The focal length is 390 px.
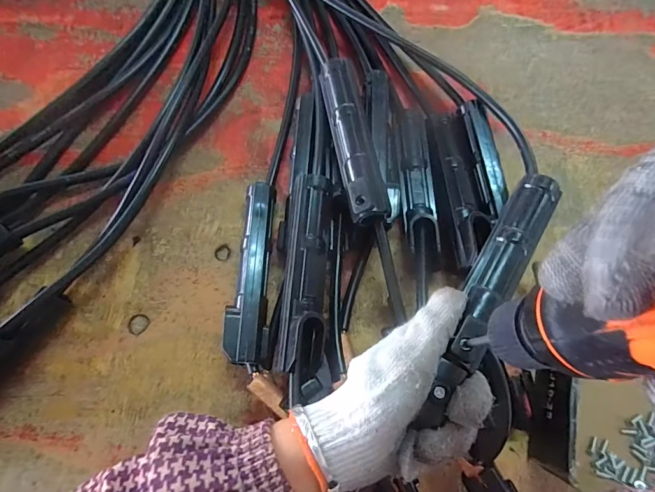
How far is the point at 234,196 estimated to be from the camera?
1.226 feet

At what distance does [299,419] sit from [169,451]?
0.264 ft

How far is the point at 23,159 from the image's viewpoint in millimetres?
373

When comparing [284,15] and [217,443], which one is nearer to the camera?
[217,443]

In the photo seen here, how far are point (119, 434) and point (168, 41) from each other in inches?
15.03

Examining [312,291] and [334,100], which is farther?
[334,100]

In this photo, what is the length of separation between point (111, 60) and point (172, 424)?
35.2 centimetres

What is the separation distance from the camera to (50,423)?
1.019 ft

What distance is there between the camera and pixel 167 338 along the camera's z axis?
1.090ft

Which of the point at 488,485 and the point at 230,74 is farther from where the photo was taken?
the point at 230,74

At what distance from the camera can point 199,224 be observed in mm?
365

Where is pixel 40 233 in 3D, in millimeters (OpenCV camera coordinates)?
(-255, -10, 343)

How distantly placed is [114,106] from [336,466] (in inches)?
15.22

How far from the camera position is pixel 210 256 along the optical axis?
355 mm

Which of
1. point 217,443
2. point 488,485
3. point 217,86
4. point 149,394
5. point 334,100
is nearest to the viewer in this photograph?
point 217,443

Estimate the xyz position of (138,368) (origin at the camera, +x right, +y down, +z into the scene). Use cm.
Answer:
(-16.1, 10.5, 32.3)

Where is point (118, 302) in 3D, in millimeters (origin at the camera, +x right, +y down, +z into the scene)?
(-186, 52, 340)

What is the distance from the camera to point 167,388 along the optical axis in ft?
1.048

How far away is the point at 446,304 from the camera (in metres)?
0.242

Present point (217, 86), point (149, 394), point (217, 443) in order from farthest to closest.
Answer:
point (217, 86), point (149, 394), point (217, 443)

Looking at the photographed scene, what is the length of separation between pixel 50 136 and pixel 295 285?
286mm

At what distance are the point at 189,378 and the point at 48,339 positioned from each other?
12.7cm

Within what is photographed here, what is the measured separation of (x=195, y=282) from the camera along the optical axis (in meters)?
0.347
